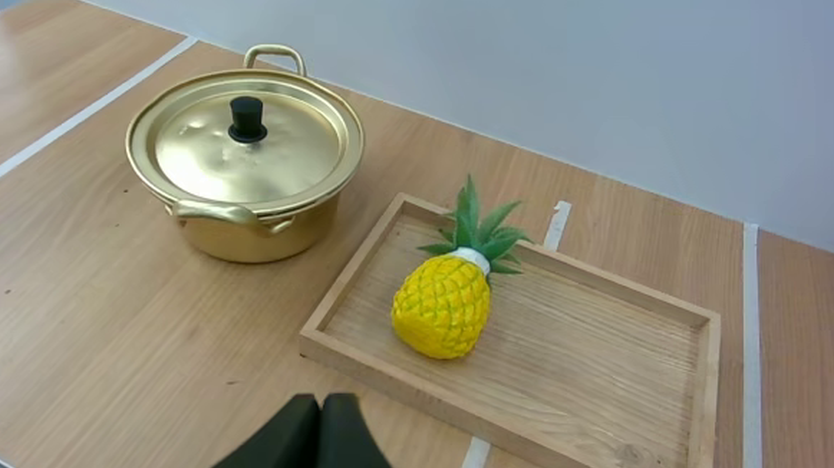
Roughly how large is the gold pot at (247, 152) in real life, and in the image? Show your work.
True size ≈ 16.6 cm
Edge pixels: (197, 78), (318, 238)
Apparent size = √((318 − 197)² + (238 − 78)²) = 201 px
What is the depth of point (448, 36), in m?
0.513
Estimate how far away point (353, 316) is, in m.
0.396
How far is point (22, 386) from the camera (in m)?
0.349
